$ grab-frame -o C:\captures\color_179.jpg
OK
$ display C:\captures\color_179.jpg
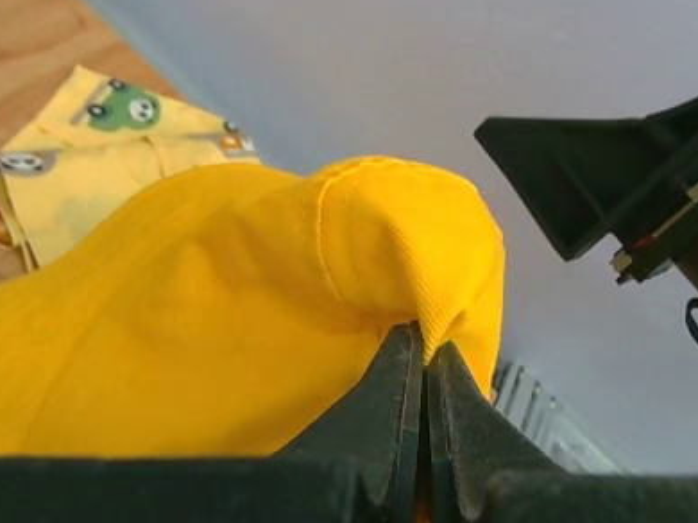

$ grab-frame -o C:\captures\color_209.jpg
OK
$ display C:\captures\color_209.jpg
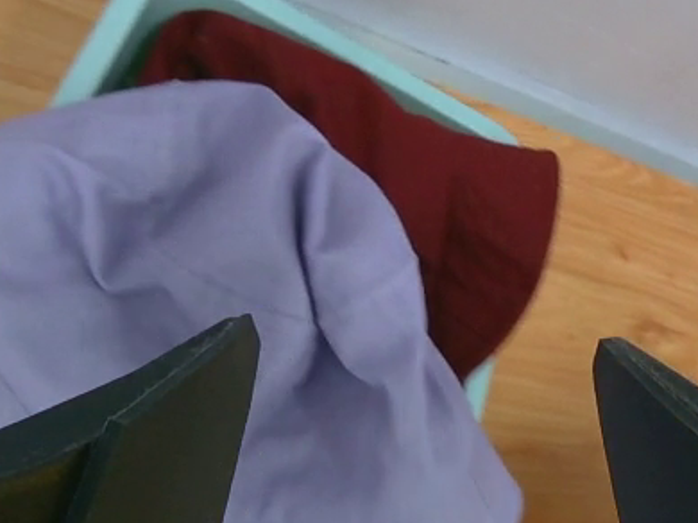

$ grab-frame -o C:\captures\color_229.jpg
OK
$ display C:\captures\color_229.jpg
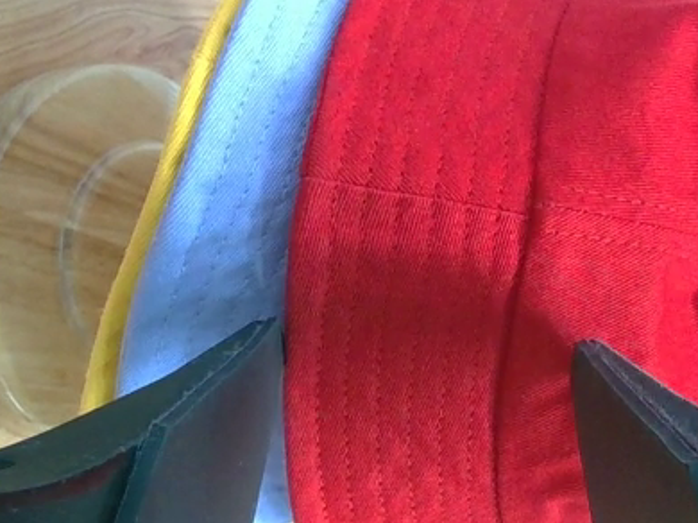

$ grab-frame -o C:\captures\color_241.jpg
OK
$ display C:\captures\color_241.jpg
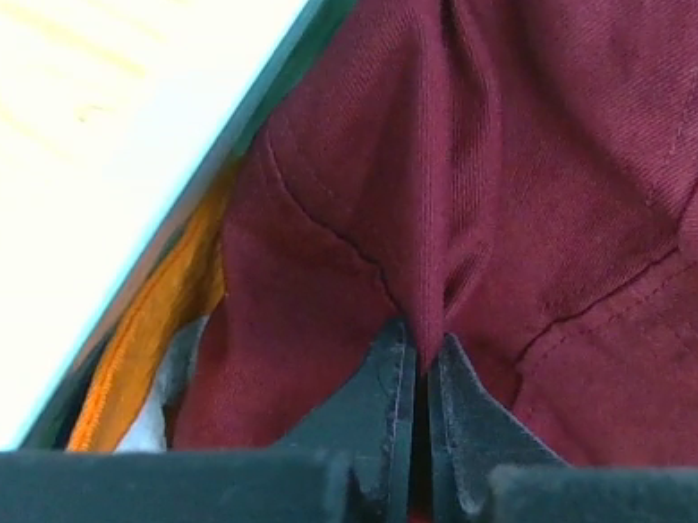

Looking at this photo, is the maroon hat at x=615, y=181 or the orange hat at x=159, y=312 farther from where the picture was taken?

The orange hat

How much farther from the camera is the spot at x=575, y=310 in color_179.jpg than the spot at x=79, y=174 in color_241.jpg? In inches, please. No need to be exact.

23 in

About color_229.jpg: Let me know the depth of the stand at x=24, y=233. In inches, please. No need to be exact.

10 in

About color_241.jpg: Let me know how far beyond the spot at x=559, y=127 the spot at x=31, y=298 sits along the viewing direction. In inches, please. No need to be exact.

4 in

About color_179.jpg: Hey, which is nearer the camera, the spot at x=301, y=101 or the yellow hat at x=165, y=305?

The yellow hat at x=165, y=305

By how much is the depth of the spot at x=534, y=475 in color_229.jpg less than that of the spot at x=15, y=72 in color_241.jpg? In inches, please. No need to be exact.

3 in

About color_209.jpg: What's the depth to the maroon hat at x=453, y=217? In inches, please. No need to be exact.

13 in

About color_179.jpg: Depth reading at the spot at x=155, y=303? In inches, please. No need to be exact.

7 in

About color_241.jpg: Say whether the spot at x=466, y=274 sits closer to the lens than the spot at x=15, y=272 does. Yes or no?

Yes

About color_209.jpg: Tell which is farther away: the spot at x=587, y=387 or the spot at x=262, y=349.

The spot at x=587, y=387

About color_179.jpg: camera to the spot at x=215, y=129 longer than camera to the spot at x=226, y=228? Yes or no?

Yes

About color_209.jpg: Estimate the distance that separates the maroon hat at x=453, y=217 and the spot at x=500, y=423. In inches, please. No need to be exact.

9 in

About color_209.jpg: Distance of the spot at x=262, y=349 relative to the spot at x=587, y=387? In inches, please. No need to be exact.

14 in

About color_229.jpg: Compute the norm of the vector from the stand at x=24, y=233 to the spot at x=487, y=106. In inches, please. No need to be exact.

7 in

